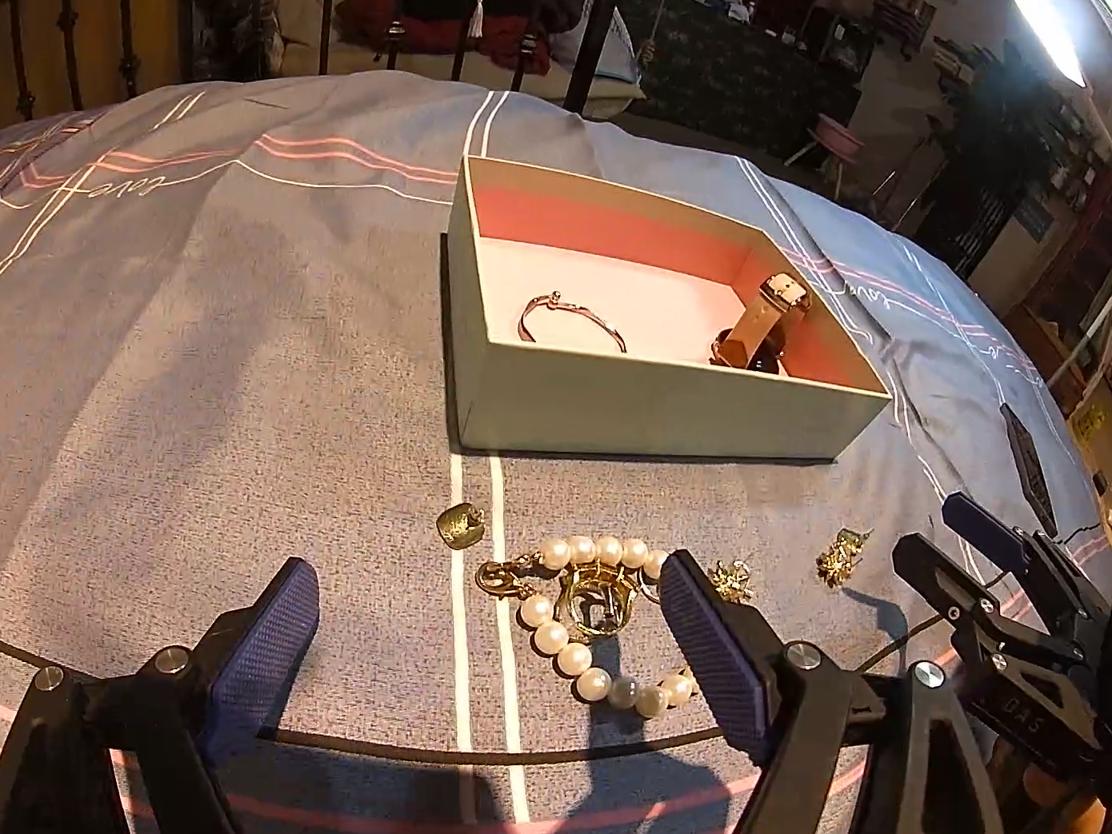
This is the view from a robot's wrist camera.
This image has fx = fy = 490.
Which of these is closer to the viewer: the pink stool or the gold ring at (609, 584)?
The gold ring.
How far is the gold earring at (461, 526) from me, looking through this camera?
About 15.4 centimeters.
